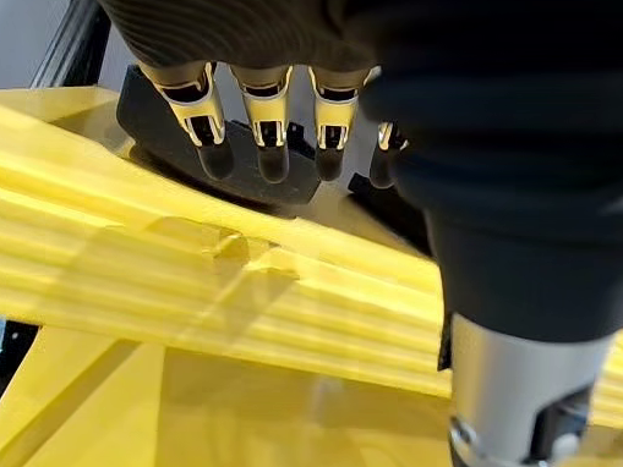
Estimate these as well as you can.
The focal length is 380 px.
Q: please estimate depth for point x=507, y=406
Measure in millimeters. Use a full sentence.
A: The distance between the camera and point x=507, y=406 comes out to 67 mm.
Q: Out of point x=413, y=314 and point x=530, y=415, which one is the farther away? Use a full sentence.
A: Of point x=413, y=314 and point x=530, y=415, the camera is farther from point x=413, y=314.
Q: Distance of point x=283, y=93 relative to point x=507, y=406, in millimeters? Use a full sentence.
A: A straight line from point x=507, y=406 to point x=283, y=93 would be 137 mm long.
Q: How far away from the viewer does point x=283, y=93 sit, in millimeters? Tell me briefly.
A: The distance from the camera to point x=283, y=93 is 163 mm.
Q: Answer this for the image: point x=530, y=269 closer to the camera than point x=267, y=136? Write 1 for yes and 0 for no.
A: 1
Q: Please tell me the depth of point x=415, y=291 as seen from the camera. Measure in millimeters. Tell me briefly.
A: The camera sees point x=415, y=291 at a depth of 204 mm.
